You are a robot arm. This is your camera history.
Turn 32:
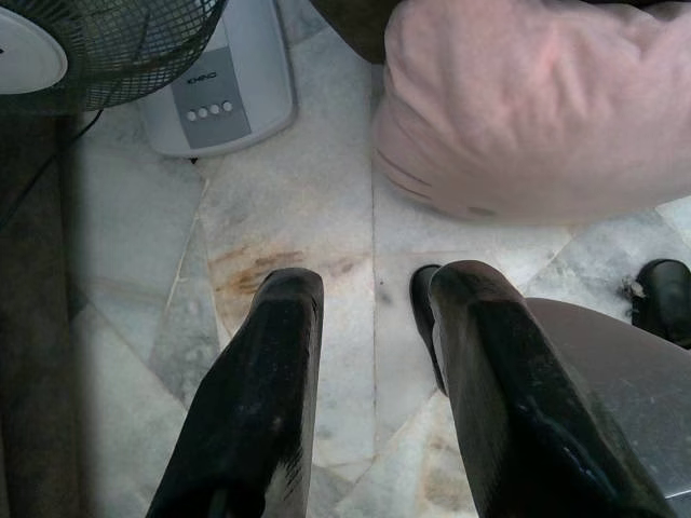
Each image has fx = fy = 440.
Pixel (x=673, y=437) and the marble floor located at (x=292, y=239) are fifty-six centimetres apart.
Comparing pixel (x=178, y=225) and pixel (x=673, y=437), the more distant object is pixel (x=178, y=225).
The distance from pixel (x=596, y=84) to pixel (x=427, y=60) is twelve centimetres.
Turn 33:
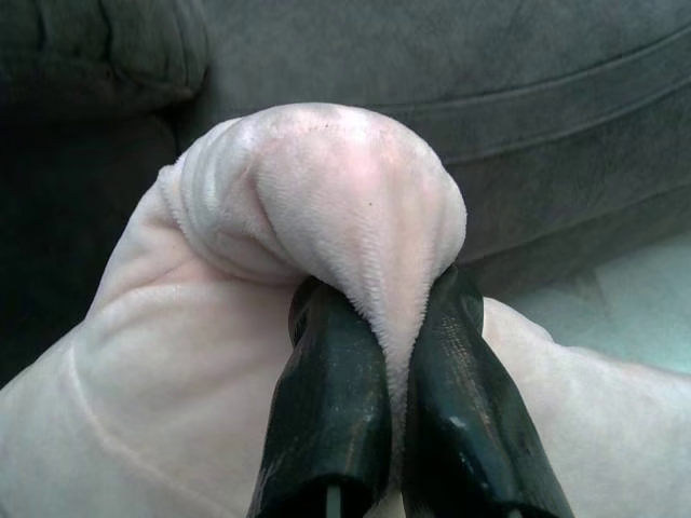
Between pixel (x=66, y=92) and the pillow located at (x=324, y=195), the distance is sixteen centimetres.
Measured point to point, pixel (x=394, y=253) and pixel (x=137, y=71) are seventeen centimetres apart.
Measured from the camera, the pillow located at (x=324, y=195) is seven centimetres away.
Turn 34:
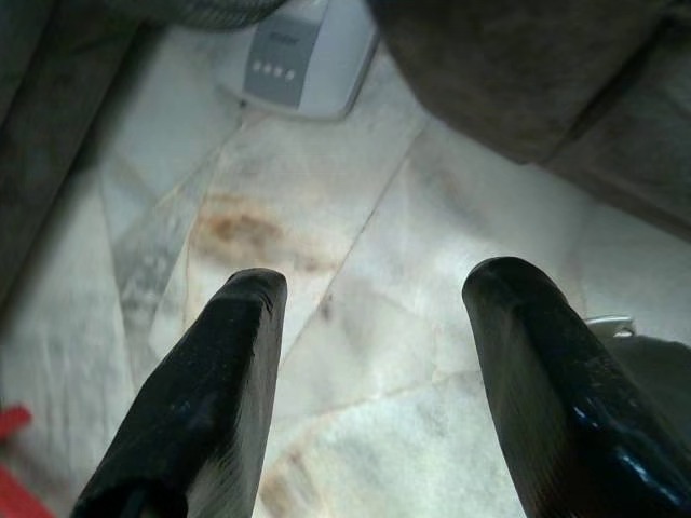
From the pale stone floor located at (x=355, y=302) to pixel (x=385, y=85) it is thirty-two centimetres.
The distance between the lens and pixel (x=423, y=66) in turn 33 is twenty-six centimetres.
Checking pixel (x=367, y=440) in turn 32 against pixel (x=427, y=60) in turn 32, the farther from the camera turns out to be pixel (x=367, y=440) in turn 32.
